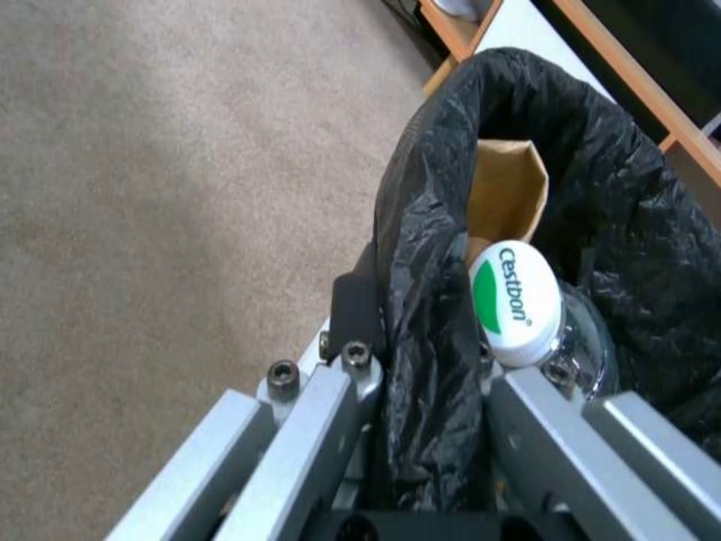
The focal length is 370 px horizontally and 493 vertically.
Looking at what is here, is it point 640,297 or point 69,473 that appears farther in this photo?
point 69,473

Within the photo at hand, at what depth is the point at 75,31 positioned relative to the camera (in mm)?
614

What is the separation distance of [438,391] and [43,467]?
1.443 feet

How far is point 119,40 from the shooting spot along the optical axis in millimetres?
654

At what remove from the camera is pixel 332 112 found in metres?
0.886

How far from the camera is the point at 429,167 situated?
10.3 centimetres

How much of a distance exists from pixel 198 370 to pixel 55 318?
0.160m

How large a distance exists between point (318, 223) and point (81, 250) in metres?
0.361

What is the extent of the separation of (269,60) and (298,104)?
11.7cm

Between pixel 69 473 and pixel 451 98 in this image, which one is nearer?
pixel 451 98

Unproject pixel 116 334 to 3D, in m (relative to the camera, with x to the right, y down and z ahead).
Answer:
(-0.291, 0.058, 0.434)

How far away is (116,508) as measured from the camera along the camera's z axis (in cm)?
36.3

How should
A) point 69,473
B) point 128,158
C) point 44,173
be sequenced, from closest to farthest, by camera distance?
point 69,473, point 44,173, point 128,158

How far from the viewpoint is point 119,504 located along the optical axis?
365 mm

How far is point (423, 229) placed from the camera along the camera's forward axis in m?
0.095

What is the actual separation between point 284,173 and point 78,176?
321 millimetres

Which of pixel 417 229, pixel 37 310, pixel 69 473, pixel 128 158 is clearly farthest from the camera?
pixel 128 158

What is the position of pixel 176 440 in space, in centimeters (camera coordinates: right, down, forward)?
(-20.9, 14.6, 41.5)

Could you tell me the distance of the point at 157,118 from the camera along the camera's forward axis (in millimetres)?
615

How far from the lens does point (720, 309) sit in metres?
0.182

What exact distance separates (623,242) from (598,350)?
60 mm

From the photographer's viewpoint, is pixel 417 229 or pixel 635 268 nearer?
pixel 417 229

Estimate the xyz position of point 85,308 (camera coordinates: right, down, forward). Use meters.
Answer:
(-0.326, 0.034, 0.430)
